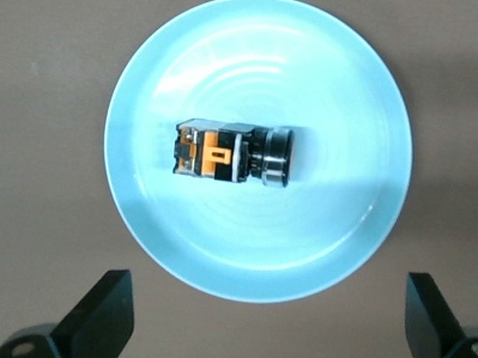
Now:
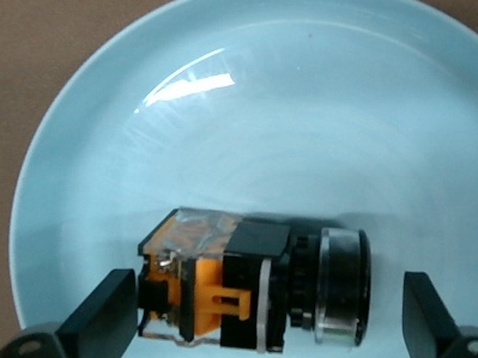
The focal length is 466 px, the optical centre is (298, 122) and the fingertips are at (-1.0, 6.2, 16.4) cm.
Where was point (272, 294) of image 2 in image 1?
[241, 150]
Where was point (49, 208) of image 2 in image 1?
[126, 114]
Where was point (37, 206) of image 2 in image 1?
[120, 112]
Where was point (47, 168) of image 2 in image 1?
[125, 94]
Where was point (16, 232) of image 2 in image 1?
[108, 124]
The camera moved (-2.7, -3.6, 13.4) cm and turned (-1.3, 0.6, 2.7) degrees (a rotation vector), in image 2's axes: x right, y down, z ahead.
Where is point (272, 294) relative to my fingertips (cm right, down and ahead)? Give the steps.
Same point in image 1: (241, 150)
Lens distortion: small
With the camera's turn undone = (241, 150) rotated by (1.3, -0.6, -2.7) degrees = (237, 142)
Parallax in y = 142 - 294 = -152 px
Pixels from centre = 142 - 122 = 20 px
Depth = (focal length * move down - pixels from centre * move ahead) / parallax = (466 * (-3.6) - 20 * 13.4) / (-152) = (-1677.6 - 268) / (-152) = -1945.6 / (-152) = 12.8 cm
Right of the camera = (x - centre x) * depth / focal length = (272 - 298) * 12.8 / 466 = -0.7 cm
Down from the camera = (y - centre y) * depth / focal length = (294 - 122) * 12.8 / 466 = 4.7 cm
From the fingertips = (right, down, depth) - fingertips = (-0.7, 4.7, 12.8) - (-1.0, 6.2, 16.4) = (0.3, -1.5, -3.6) cm
If I closed now, would that point be between the fingertips? maybe
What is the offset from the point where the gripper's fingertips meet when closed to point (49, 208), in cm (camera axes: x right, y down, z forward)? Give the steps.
Same point in image 1: (126, 114)
Lens distortion: small
With the camera's turn undone = (126, 114) rotated by (1.3, -0.6, -2.7) degrees = (120, 112)
Parallax in y = 112 - 208 = -96 px
Pixels from centre = 112 - 122 = -10 px
Depth = (focal length * move down - pixels from centre * move ahead) / parallax = (466 * (-3.6) - (-10) * 13.4) / (-96) = (-1677.6 - (-134)) / (-96) = -1543.6 / (-96) = 16.1 cm
Right of the camera = (x - centre x) * depth / focal length = (49 - 298) * 16.1 / 466 = -8.6 cm
Down from the camera = (y - centre y) * depth / focal length = (208 - 122) * 16.1 / 466 = 3.0 cm
From the fingertips = (right, down, depth) - fingertips = (-8.6, 3.0, 16.1) - (-1.0, 6.2, 16.4) = (-7.6, -3.2, -0.3) cm
If I closed now, would that point be between the fingertips? no
